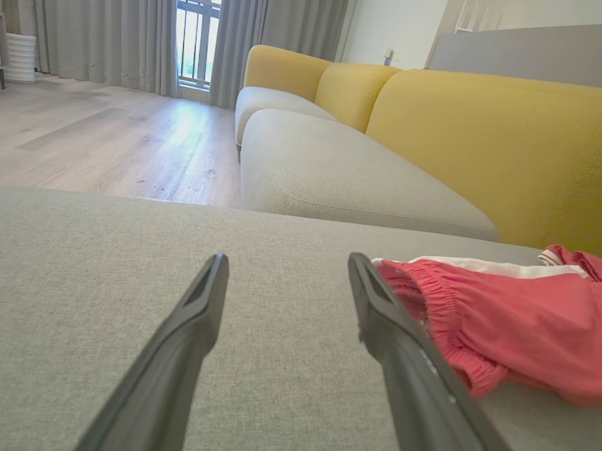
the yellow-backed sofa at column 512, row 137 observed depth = 0.79 metres
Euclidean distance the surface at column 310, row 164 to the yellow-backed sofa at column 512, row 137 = 0.52 metres
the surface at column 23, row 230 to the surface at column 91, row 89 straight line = 3.20 metres
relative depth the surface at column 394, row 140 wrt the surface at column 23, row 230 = 1.09 metres
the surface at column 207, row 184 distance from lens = 1.39 metres
